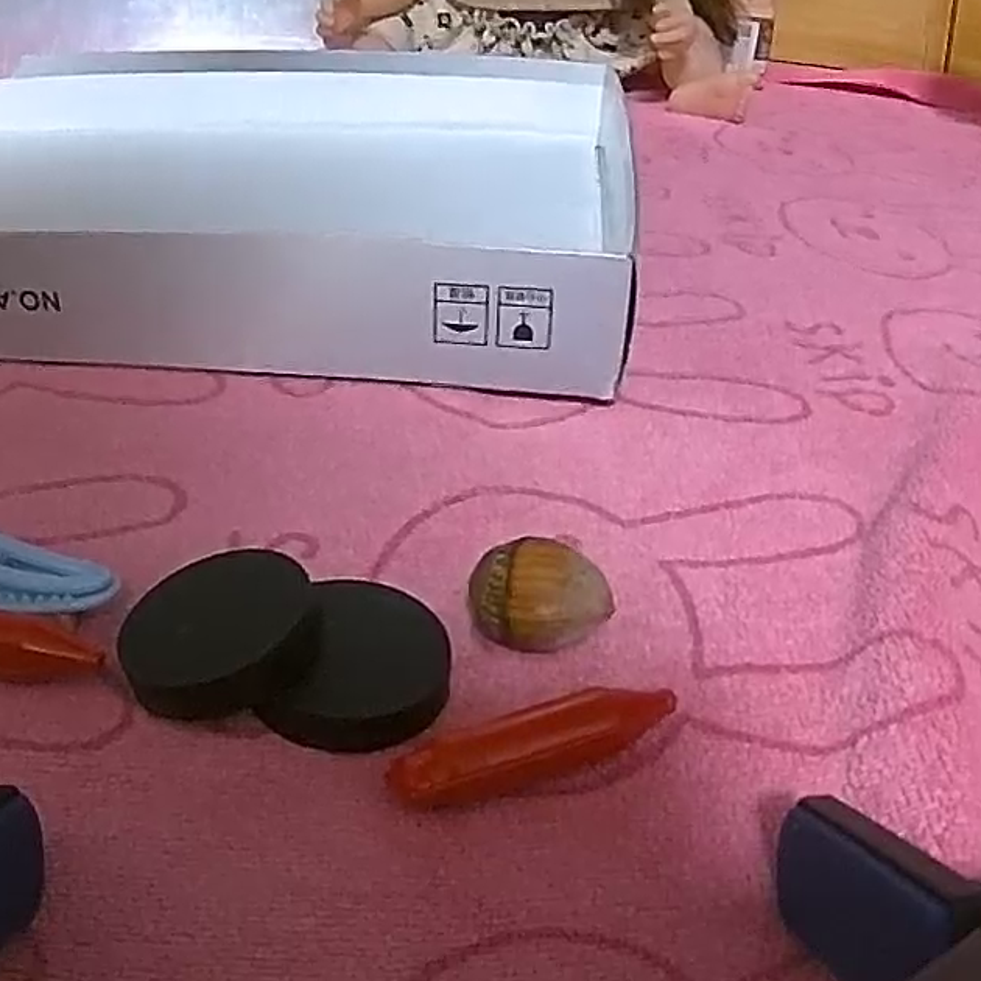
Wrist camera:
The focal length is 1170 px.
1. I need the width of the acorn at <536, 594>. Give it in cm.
2.3 centimetres.
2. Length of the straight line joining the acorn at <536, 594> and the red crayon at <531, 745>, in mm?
30 millimetres.
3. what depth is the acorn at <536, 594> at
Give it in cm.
18.7 centimetres.
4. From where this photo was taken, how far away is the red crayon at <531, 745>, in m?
0.165 metres.
